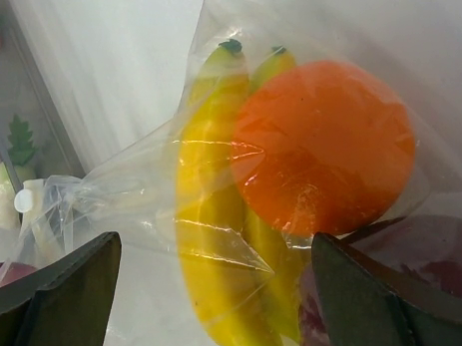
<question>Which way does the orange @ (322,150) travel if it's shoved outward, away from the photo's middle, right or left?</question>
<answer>Right.</answer>
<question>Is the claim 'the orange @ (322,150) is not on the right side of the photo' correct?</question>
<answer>No.</answer>
